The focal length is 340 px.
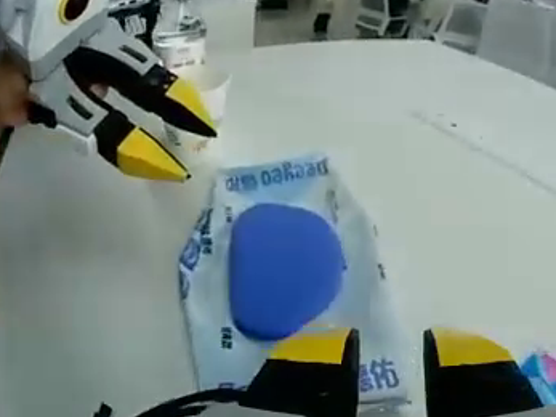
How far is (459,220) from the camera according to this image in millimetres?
266

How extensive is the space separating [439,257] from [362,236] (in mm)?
67

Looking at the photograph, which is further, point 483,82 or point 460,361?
point 483,82

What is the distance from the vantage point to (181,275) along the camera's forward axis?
0.23 meters

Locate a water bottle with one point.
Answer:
(175, 29)

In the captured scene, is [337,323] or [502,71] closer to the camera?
[337,323]

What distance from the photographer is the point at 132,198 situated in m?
0.30

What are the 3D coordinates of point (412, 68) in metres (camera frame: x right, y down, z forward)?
(0.285, -0.312, 0.659)

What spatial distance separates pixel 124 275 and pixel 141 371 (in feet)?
0.26

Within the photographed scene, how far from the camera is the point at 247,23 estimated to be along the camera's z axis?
1992 mm

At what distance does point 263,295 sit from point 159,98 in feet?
0.48

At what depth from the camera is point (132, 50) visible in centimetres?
21.9

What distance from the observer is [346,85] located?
54.0cm

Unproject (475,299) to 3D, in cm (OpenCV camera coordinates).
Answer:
(13.2, 6.7, 20.1)

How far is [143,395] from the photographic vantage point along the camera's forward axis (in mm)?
165

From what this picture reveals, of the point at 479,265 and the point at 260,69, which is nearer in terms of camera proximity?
the point at 479,265

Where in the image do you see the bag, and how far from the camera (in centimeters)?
(278,270), 21.5 centimeters

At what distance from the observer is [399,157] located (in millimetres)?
351

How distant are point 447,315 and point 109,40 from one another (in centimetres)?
30.5
